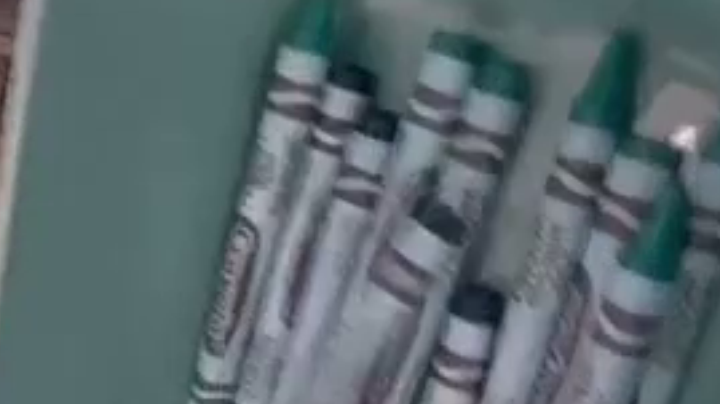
Q: Next: pixel <295, 314> or the teal tray seen at <68, 223>, which is closer to the camera?
A: the teal tray seen at <68, 223>
Q: Along the viewing direction, how far away is pixel <309, 14>?
A: about 14.9 cm
Q: Is pixel <327, 343> more distant from the camera than 7 cm? (Y/N)
A: Y
Q: How far away from the viewer does pixel <445, 367> sit?
A: about 14.8 cm
